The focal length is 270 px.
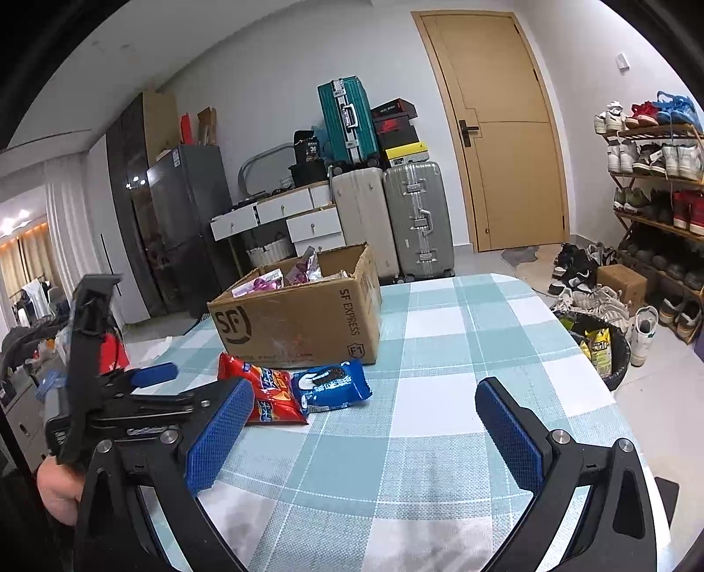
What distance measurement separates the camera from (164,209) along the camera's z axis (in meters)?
2.028

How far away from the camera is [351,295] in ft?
0.969

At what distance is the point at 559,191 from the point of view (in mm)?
1858

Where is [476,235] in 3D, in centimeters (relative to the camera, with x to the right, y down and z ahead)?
(98.8, -61.3, 219.1)

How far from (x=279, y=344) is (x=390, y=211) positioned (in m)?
1.521

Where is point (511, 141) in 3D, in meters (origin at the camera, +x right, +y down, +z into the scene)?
(1.275, -1.418, 1.772)

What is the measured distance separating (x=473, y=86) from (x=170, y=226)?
10.236ft

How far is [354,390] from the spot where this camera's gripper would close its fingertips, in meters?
0.147

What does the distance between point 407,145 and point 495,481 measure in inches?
75.09

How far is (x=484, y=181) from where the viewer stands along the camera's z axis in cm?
197.2

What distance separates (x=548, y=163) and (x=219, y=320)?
2.690 m

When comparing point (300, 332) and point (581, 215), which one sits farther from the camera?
point (581, 215)

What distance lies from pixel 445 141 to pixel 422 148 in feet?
1.641

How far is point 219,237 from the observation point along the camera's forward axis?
2030 millimetres

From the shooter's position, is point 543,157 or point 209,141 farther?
point 209,141

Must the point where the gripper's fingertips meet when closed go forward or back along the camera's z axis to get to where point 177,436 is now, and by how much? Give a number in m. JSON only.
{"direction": "back", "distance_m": 0.071}

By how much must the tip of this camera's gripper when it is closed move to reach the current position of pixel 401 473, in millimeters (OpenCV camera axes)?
(28, 97, 55)

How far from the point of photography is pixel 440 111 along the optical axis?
178.5 cm

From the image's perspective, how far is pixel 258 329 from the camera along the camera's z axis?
0.330m

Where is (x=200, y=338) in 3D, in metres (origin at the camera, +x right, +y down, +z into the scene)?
(-0.363, 0.074, 0.518)

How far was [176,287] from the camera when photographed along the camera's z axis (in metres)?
2.456

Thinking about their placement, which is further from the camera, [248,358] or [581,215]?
[581,215]

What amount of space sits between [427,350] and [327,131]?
6.271 feet

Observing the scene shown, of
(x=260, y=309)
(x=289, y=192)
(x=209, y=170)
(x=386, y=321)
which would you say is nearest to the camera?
(x=260, y=309)

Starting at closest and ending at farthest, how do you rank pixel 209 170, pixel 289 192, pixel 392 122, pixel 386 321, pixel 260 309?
pixel 260 309 → pixel 386 321 → pixel 392 122 → pixel 289 192 → pixel 209 170

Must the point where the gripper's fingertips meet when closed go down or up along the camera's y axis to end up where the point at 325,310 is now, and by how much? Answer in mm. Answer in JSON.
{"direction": "up", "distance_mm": 30}

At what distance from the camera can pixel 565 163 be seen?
5.723 ft
